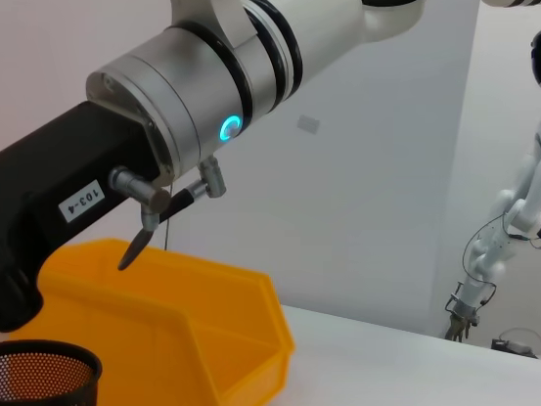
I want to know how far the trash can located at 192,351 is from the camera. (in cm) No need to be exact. roughly 41 centimeters
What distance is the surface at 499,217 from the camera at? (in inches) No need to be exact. roughly 79 inches
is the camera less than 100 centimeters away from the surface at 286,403 yes
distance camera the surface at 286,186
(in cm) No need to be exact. roughly 87 centimeters
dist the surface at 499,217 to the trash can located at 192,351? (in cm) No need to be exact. roughly 178 centimeters
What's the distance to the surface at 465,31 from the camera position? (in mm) roughly 808 millimeters
